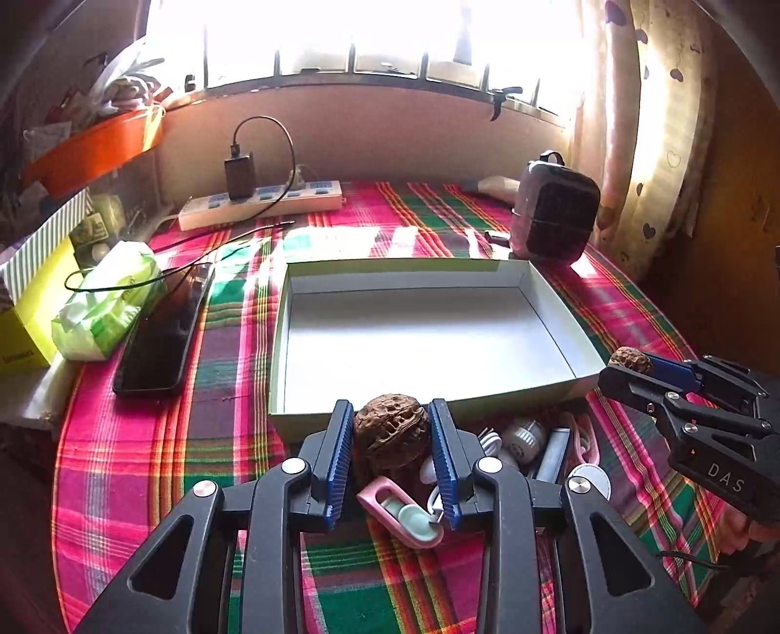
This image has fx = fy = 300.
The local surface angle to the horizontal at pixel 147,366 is 2 degrees.
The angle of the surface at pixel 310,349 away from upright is 89 degrees.
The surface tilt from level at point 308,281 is 84 degrees.
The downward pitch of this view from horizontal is 43 degrees.
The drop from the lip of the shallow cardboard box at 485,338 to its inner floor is 3.2 centimeters.
